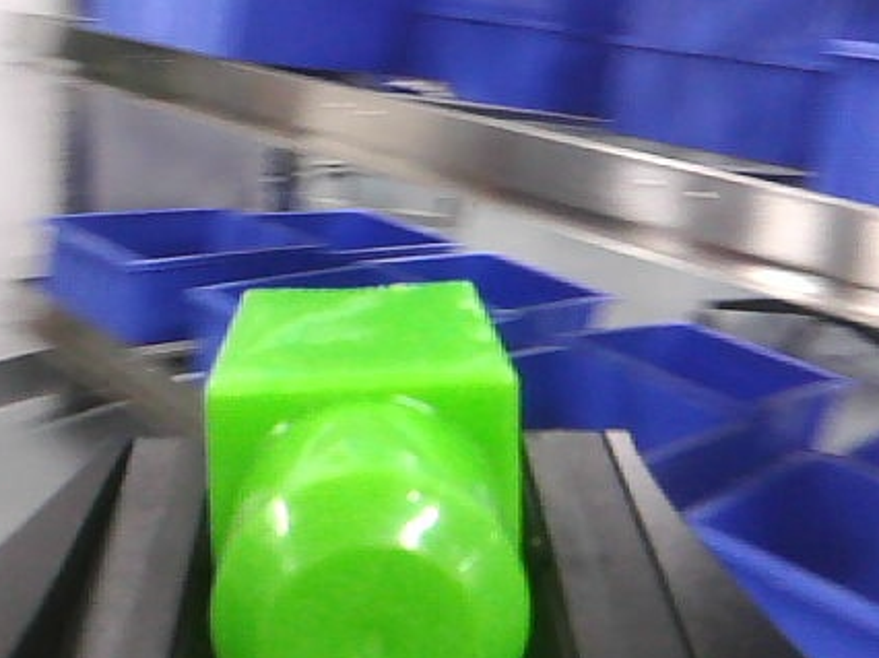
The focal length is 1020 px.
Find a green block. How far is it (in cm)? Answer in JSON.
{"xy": [364, 446], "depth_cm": 9.2}
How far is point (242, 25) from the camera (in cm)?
157.0
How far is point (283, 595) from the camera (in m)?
0.087
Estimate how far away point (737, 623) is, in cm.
8.4
